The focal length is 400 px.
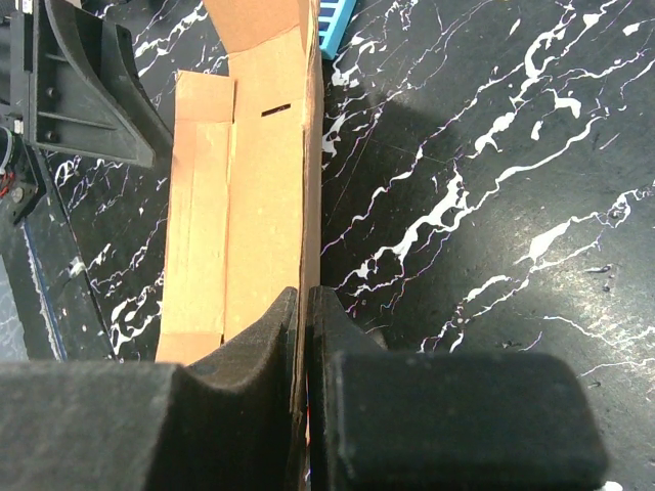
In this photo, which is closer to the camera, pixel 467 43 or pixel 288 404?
pixel 288 404

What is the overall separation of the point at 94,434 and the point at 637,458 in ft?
0.134

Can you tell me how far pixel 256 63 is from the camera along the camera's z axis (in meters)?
0.327

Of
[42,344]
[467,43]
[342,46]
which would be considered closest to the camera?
[467,43]

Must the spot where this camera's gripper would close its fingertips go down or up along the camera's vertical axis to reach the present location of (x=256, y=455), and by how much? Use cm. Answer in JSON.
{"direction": "down", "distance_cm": 1.7}

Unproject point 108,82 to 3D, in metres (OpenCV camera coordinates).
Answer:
(-0.176, -0.134, 0.320)

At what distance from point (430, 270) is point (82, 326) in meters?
0.357

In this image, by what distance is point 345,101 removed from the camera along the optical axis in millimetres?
293

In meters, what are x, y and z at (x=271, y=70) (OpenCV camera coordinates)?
(-0.045, -0.143, 0.319)

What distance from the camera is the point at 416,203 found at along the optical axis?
25.7 cm

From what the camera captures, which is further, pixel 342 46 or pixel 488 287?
pixel 342 46

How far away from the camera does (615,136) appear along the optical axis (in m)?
0.211

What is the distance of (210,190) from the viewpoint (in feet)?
1.102

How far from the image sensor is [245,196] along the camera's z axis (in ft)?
1.053

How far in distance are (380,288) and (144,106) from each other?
0.241 metres

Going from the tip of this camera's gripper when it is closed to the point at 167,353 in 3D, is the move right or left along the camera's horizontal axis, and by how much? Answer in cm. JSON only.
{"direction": "left", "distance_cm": 11.7}

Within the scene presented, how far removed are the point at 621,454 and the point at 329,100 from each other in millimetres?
299

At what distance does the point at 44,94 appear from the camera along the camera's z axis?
27.3cm

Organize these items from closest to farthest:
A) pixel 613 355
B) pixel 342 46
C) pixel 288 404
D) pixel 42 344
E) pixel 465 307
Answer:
pixel 288 404, pixel 613 355, pixel 465 307, pixel 342 46, pixel 42 344

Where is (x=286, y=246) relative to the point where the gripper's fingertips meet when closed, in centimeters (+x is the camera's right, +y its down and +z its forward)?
(-2.2, -1.9, 14.3)

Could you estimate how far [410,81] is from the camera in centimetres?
27.0

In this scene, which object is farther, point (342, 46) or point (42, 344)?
point (42, 344)

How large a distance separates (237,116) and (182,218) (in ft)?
0.318

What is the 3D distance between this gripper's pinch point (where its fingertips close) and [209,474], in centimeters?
10.1

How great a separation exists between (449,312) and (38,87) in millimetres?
307

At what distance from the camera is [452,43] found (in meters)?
0.260

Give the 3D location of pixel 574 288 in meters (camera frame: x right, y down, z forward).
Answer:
(0.130, 0.021, 0.210)
